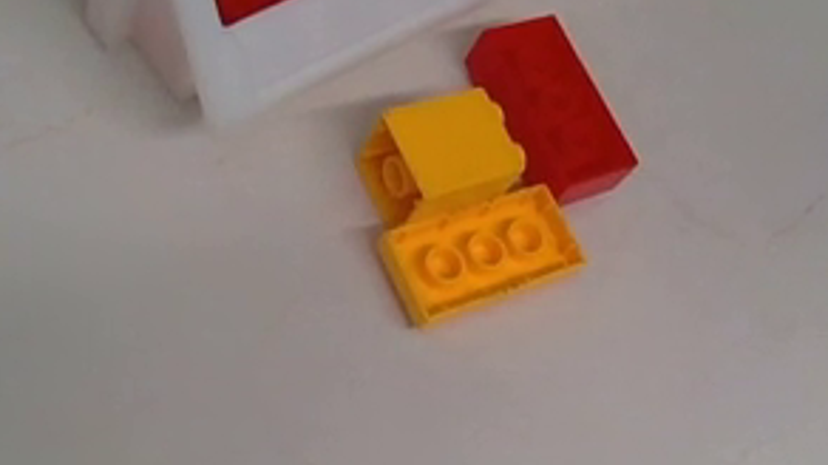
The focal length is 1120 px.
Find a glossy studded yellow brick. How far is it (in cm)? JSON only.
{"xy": [474, 256], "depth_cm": 35.4}
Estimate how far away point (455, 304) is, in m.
0.350
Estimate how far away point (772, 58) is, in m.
0.458
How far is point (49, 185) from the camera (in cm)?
32.8
